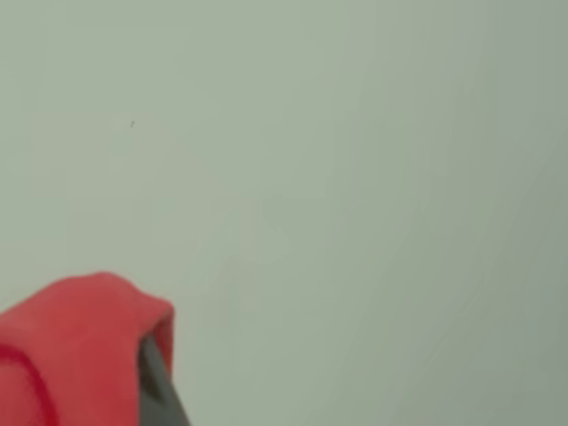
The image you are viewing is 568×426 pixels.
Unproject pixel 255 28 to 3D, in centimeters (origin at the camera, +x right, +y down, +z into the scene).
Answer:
(-2.0, -12.8, 48.8)

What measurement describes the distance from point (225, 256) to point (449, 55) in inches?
8.15

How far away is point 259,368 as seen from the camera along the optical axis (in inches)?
20.65

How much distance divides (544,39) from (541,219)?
126 millimetres

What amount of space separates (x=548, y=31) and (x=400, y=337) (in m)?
0.236

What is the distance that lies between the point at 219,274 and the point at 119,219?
0.279 ft

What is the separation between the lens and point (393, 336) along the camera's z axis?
21.54 inches

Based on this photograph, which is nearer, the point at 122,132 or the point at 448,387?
the point at 122,132

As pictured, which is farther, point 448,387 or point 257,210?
point 448,387

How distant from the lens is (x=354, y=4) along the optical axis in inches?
19.88

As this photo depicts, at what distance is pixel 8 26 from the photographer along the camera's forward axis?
43.9 cm

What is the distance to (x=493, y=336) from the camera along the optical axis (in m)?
0.570

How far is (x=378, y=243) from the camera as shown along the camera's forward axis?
533 millimetres

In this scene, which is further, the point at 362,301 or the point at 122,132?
the point at 362,301

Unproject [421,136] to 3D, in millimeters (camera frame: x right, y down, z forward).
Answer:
(92, -53, 530)

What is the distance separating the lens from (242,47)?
0.487 m

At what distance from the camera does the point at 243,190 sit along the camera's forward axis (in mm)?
501

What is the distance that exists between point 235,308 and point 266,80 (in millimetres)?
167

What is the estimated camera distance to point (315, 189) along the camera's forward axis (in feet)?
1.687

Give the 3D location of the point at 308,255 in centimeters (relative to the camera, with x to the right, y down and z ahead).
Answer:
(1.6, 3.1, 52.0)

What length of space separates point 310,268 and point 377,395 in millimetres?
114
